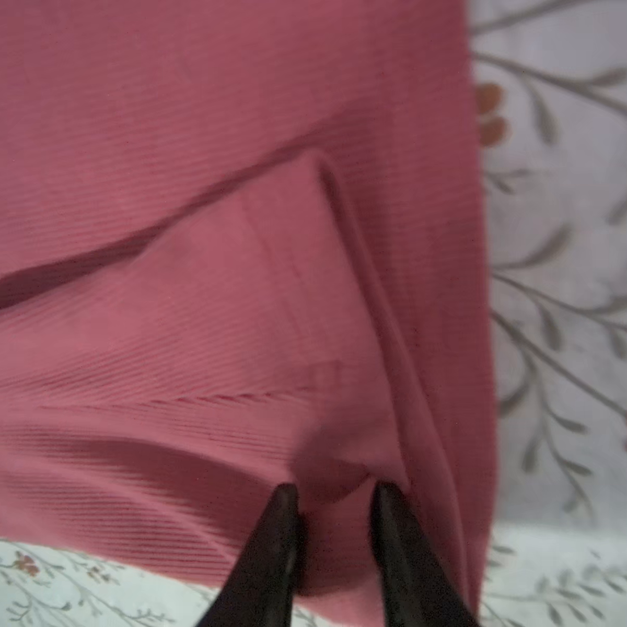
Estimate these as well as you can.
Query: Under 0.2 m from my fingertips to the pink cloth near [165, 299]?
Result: yes
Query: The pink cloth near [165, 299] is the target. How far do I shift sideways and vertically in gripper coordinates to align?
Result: left by 0.040 m / up by 0.051 m
